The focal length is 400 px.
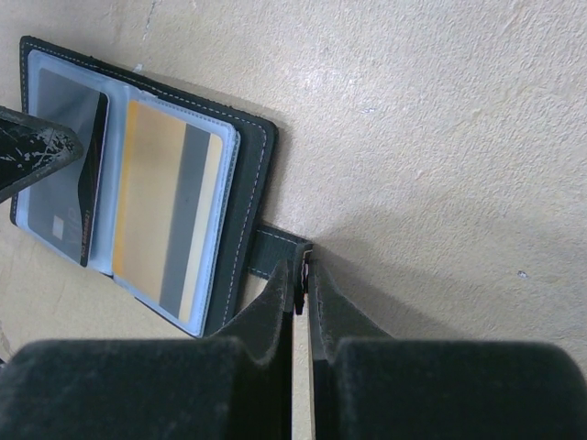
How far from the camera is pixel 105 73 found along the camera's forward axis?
0.586 feet

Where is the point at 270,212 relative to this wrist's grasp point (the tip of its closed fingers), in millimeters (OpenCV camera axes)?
(-12, -21, 10)

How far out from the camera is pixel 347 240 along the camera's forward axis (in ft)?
0.48

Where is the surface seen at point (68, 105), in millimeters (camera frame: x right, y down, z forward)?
(-103, -52, 186)

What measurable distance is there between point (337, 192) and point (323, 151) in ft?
0.05

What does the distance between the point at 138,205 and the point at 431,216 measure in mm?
125

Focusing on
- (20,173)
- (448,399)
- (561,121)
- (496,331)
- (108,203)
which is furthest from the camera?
(108,203)

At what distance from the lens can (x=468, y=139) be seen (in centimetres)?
12.0

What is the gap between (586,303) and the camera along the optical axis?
11.5cm

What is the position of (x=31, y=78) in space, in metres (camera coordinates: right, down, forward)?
(-0.127, -0.069, 0.196)

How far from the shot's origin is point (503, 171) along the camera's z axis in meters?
0.12

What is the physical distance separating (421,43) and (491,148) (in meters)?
0.04

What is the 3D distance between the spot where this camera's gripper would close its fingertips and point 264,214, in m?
0.03

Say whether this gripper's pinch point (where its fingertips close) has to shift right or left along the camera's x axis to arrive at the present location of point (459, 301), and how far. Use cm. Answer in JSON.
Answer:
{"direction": "right", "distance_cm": 5.3}

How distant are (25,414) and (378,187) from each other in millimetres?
120

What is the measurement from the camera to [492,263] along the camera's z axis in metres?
0.12

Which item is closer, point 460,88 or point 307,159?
point 460,88

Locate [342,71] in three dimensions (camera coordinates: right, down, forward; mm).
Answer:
(17, -50, 134)

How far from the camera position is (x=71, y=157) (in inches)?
6.52

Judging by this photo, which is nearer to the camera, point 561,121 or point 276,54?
point 561,121

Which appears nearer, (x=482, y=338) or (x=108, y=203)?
(x=482, y=338)

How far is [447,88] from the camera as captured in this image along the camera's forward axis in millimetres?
120

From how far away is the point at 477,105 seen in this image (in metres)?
0.12

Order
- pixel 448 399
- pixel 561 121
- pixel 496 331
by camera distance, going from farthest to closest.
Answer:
1. pixel 496 331
2. pixel 561 121
3. pixel 448 399

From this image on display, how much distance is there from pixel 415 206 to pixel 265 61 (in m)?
0.07

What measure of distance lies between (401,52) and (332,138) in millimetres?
35

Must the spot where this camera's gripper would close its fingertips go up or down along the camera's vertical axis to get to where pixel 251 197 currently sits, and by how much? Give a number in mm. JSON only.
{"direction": "up", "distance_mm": 26}
